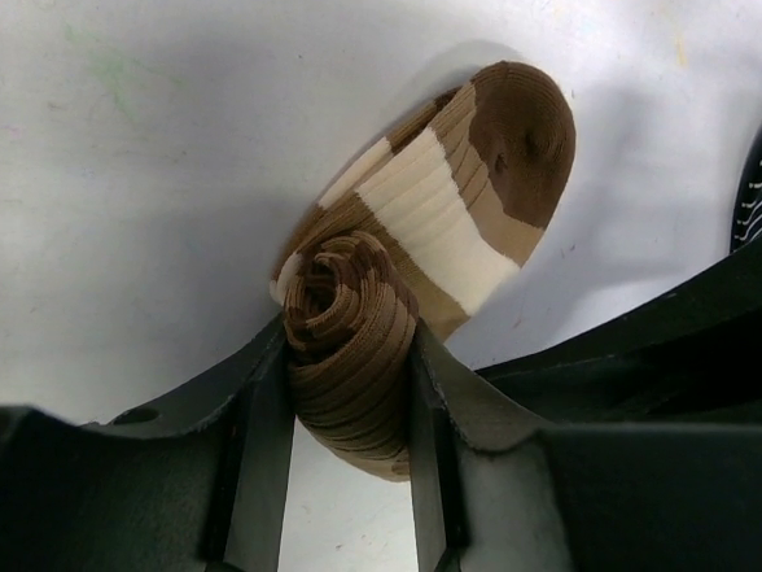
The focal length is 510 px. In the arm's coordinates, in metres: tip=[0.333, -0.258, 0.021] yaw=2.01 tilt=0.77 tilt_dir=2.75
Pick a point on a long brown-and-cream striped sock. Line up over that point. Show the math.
Long brown-and-cream striped sock: pixel (437, 215)
Where the gripper would land: (331, 307)
Error right in the image ≈ 0.027 m
Error up in the image ≈ 0.029 m
Image right, in the arm's axes = (cos(yaw), sin(yaw)) = (cos(2.01), sin(2.01)) = (-0.425, 0.905)
Image up, in the arm's axes = (-sin(yaw), cos(yaw)) = (-0.905, -0.425)
Move = error right × image right + error up × image up = 0.027 × (-0.425, 0.905) + 0.029 × (-0.905, -0.425) = (-0.038, 0.012) m
Goal = tip + move = (0.333, -0.258) + (-0.038, 0.012) = (0.295, -0.246) m
Length of the move = √((-0.038)² + 0.012²) = 0.040 m
Lined up before moving (within 0.02 m)? 0.040 ≥ 0.02, so no
